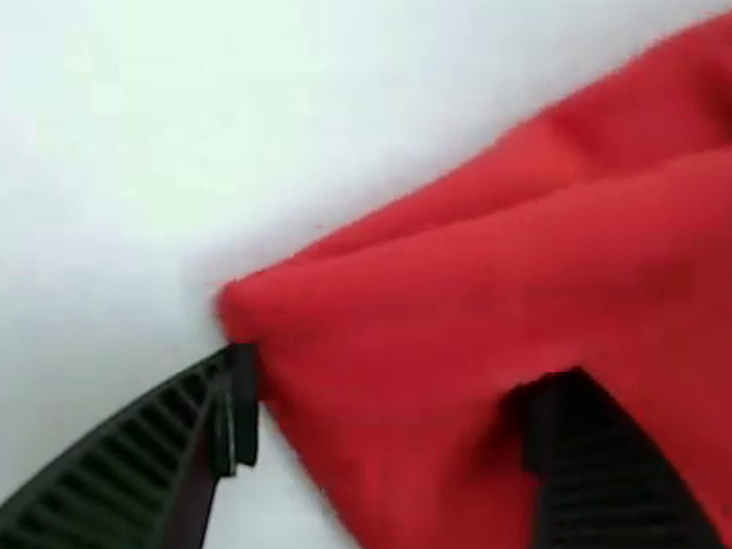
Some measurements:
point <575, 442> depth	4.2 inches
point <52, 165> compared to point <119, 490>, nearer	point <119, 490>
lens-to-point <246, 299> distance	5.0 inches
